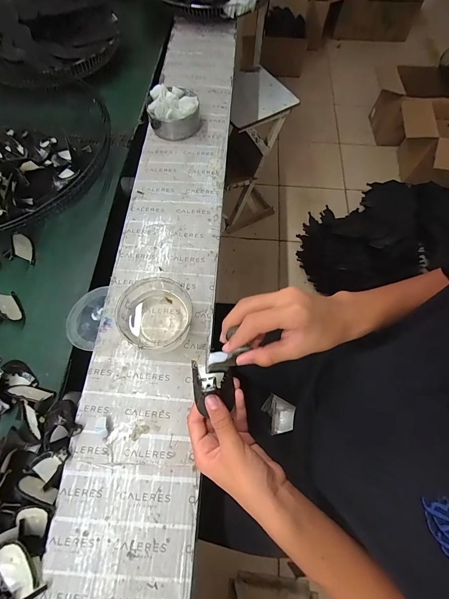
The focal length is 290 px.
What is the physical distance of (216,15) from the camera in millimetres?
869

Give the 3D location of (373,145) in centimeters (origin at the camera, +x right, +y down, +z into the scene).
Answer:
(101.3, -105.0, 197.7)

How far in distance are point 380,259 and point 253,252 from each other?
61.9 centimetres

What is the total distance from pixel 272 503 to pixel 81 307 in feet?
1.441

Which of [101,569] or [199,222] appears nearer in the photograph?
[101,569]

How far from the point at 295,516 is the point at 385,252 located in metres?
1.379

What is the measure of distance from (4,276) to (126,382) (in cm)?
33.4

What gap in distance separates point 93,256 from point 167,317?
22.5cm

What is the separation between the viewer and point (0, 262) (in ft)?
1.892

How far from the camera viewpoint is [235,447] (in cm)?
30.3

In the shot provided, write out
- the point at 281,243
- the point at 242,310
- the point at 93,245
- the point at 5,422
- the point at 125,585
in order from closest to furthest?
the point at 242,310, the point at 125,585, the point at 5,422, the point at 93,245, the point at 281,243

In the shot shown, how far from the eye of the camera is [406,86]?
1.878 meters

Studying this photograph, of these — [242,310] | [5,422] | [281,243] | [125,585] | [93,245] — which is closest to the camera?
[242,310]

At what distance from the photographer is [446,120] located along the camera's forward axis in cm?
171.1

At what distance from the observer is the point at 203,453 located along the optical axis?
1.048 ft

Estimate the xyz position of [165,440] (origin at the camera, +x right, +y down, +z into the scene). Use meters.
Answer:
(-0.088, 0.212, 0.436)

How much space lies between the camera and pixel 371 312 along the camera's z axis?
326mm

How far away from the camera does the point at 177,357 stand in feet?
1.602

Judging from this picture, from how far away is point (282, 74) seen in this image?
2202 millimetres

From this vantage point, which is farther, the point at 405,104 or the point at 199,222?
the point at 405,104

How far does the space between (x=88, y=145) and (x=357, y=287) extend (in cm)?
117.9

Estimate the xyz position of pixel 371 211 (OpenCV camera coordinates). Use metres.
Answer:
(0.806, -0.481, 1.590)

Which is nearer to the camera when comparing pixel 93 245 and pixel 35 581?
pixel 35 581
